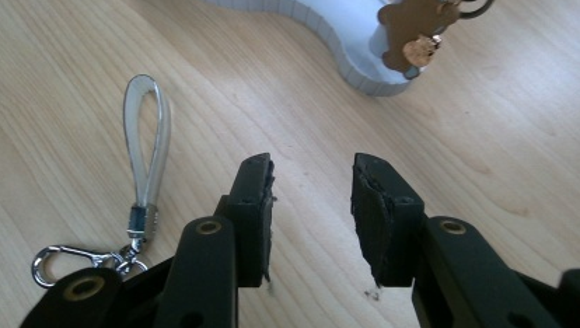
Give the 3D distance separating the strap seen at x=146, y=135 and point x=479, y=132. (Unit: centimeters) Roughly is fine. The 3D distance between the strap seen at x=146, y=135 and point x=479, y=132 comes to 21cm.
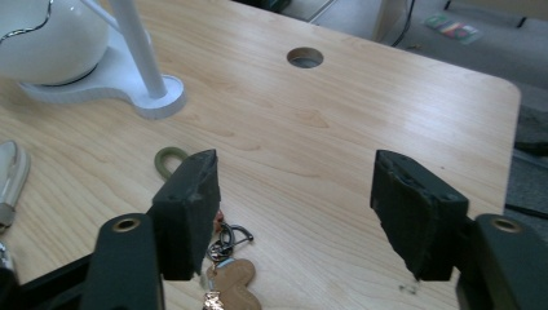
Give the 3D distance separating the charm seen at x=234, y=279 and point x=279, y=40. (Unit: centimeters) Roughly is fine. The 3D distance between the charm seen at x=234, y=279 and point x=279, y=40 comes to 33cm.
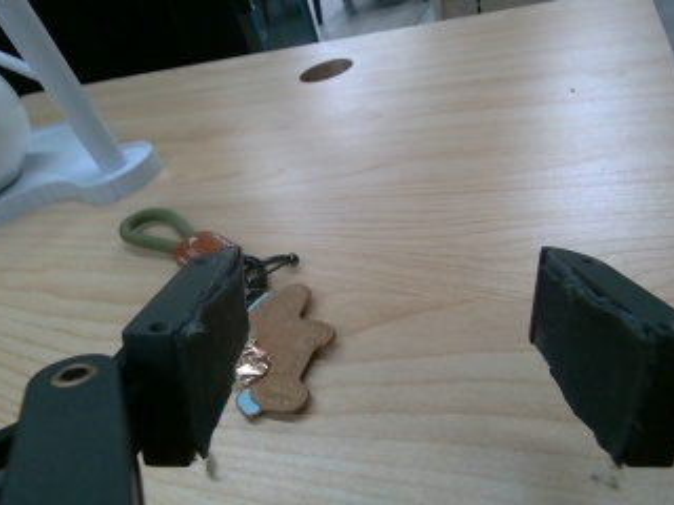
Give the 3D distance separating point x=399, y=179 and point x=175, y=243. (Unit: centimeters) Roughly is fine. The 3D distance between point x=399, y=179 and point x=175, y=243 comes to 12cm.
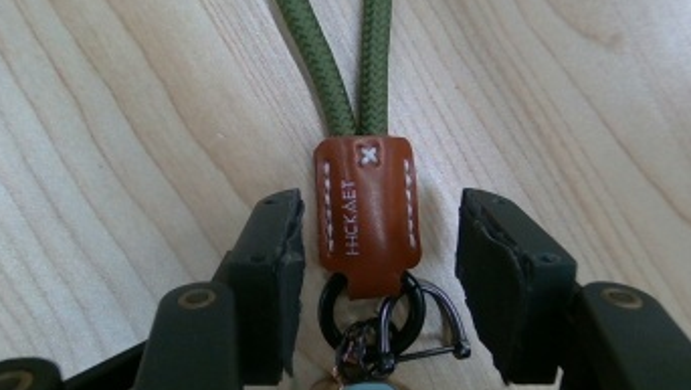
Give the 3D distance separating point x=445, y=67 and point x=540, y=275. (Unit: centimeters) Roughly is fine. The 3D distance between point x=445, y=67 and point x=540, y=275 comes to 7cm.
